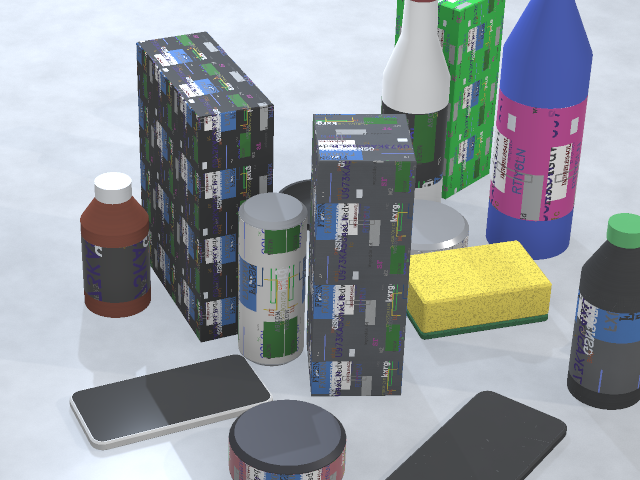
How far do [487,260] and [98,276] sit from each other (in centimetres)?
32.6

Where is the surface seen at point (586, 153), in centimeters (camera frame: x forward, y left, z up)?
(164.1, -26.5, 8.6)

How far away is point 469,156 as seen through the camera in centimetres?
155.7

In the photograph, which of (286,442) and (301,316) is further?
(301,316)

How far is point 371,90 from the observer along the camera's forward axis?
174.9 centimetres

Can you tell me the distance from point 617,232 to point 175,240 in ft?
1.194

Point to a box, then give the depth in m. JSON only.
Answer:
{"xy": [359, 253], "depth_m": 1.216}

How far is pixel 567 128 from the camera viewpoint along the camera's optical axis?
1.402 metres

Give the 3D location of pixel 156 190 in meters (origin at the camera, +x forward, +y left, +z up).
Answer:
(1.375, 0.136, 0.041)

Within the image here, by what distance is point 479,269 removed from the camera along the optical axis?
4.522 feet

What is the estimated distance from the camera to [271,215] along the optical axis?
1255mm

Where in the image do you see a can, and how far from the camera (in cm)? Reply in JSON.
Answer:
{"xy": [287, 443], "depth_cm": 117.6}

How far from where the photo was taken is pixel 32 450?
121.7cm

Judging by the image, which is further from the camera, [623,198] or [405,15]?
[623,198]

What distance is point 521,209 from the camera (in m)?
1.441

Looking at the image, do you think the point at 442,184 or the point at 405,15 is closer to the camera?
the point at 405,15

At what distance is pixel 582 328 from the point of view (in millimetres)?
1259

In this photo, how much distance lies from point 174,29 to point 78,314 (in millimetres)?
582

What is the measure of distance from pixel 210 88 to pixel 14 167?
0.374 meters
